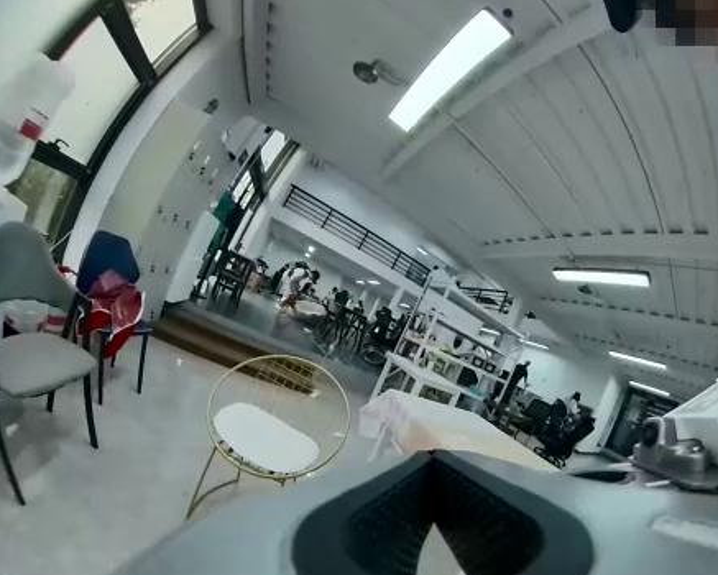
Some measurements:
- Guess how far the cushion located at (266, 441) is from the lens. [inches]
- About 32.3 in
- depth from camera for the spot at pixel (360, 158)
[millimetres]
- About 3170 mm
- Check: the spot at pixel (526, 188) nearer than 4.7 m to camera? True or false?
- True
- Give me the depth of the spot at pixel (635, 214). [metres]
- About 1.352 m
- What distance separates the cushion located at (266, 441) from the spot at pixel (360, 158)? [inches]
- About 127.5 in
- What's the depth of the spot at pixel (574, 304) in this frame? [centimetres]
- About 332.6 cm
